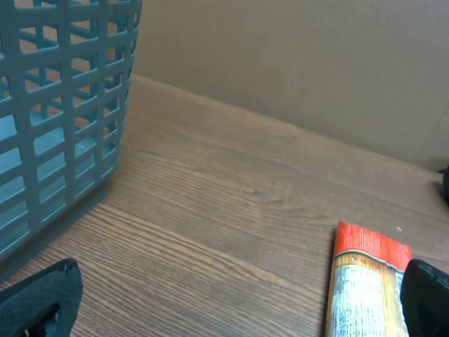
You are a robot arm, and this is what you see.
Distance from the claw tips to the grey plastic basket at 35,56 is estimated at 167 mm.
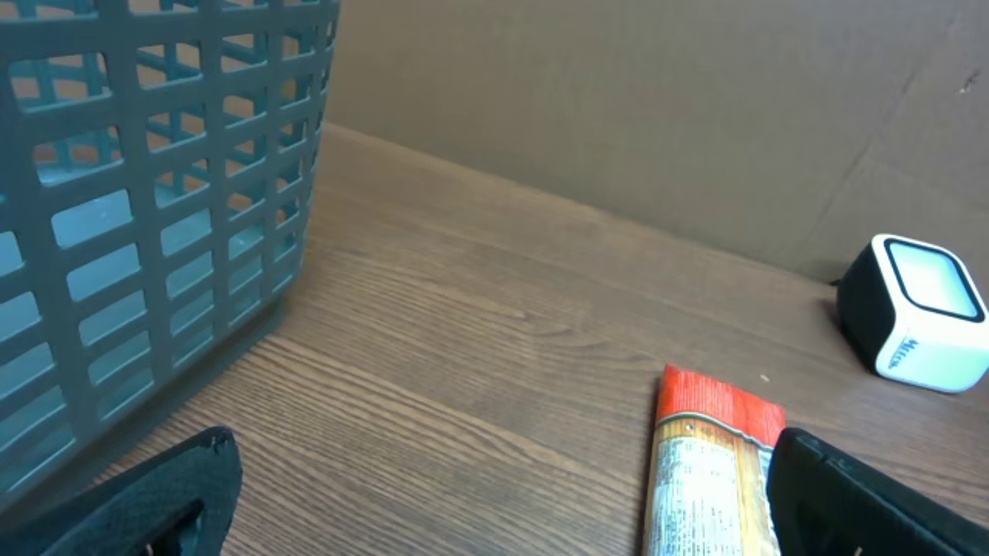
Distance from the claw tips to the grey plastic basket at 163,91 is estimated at 167 mm.
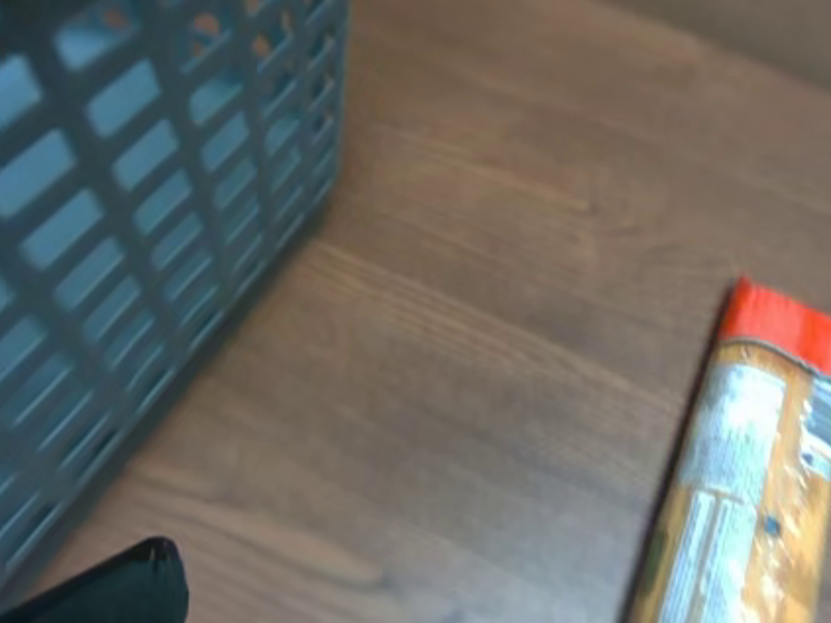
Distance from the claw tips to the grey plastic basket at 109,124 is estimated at 177 mm.
